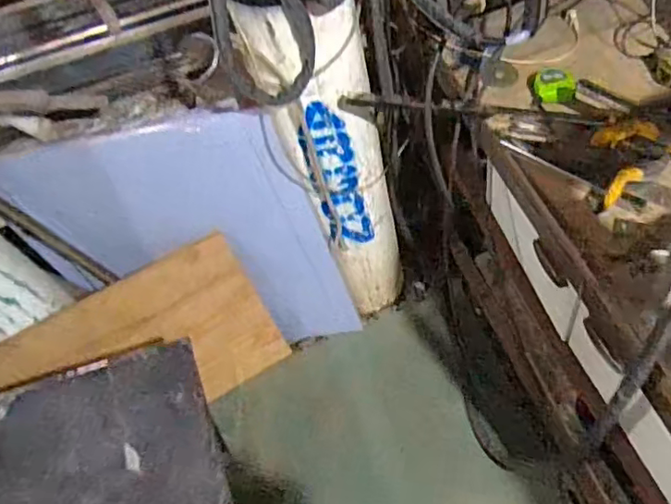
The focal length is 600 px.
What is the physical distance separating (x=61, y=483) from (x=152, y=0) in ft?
3.44

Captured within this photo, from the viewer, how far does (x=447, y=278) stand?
170.1 centimetres

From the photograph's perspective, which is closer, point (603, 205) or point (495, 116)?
point (603, 205)

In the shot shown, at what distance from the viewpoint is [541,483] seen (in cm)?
139.2

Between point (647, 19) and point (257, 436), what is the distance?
1.31 metres

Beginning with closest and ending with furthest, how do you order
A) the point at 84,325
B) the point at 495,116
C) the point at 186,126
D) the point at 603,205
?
the point at 603,205 < the point at 495,116 < the point at 186,126 < the point at 84,325

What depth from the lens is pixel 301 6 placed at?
0.97 m

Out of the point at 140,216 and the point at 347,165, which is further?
the point at 140,216

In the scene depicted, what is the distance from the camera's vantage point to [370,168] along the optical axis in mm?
1339

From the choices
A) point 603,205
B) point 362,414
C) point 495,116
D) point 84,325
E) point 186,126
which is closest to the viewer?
point 603,205

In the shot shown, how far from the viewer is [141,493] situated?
986 millimetres

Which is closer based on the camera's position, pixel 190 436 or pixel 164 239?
pixel 190 436

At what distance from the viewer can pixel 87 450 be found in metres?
1.01

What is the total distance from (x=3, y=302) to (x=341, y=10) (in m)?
0.90

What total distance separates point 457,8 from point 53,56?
93.3 centimetres

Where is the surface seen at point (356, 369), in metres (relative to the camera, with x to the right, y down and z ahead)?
(0.065, 0.297, 1.566)

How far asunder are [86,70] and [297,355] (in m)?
0.87

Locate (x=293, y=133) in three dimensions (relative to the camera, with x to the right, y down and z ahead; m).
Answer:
(-0.074, -0.234, 1.179)

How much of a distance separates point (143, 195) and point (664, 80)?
1.18 metres

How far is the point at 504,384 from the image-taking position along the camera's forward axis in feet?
5.12

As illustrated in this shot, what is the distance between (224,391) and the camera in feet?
5.29

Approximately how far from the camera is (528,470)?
143.2cm

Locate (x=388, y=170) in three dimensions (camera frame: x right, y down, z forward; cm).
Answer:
(13.5, -19.7, 141.7)
